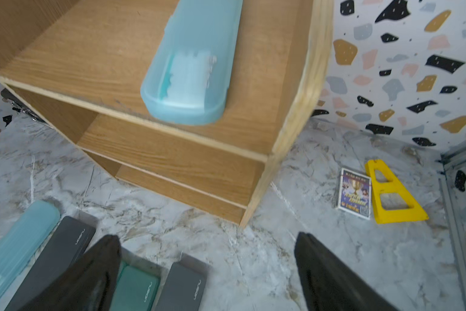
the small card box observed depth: 17.1 inches
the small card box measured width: 2.6 inches
